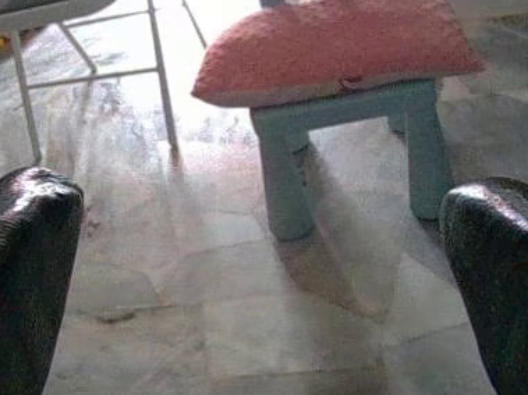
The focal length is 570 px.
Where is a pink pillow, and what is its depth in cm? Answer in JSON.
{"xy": [355, 39], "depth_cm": 85.3}
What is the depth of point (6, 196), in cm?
8.5
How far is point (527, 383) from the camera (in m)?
0.076
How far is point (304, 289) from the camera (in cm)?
97.4
